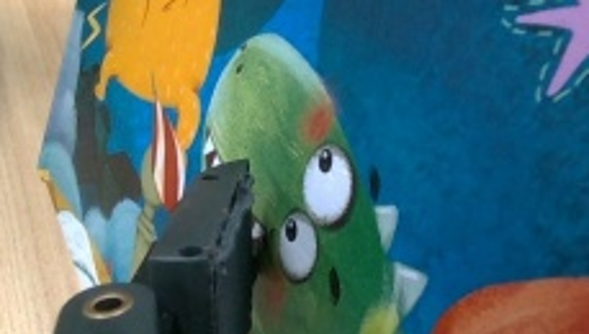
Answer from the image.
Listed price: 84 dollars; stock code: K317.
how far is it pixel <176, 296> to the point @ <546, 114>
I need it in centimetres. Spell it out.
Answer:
five centimetres
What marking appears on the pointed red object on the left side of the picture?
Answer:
It is marked with red and white stripes.
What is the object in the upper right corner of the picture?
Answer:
A purple star shape
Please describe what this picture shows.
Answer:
A black gripper is positioned in front of a colourful illustrated surface featuring a green cartoon creature with large eyes against a blue background, with a wooden surface visible at the left.
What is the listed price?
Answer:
84 dollars
